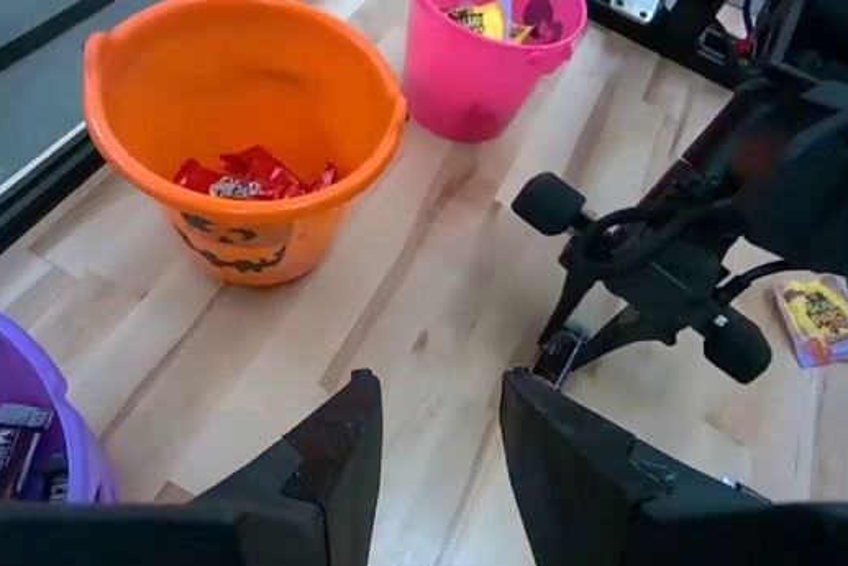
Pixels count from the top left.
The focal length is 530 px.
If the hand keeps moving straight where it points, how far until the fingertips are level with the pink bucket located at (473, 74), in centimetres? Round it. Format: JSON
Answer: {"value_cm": 35}
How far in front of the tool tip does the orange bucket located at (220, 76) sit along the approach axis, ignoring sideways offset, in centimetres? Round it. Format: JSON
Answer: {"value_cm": 28}
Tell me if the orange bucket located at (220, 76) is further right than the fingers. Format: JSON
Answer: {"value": false}
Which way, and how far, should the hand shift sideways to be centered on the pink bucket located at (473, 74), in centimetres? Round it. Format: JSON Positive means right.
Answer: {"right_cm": 5}
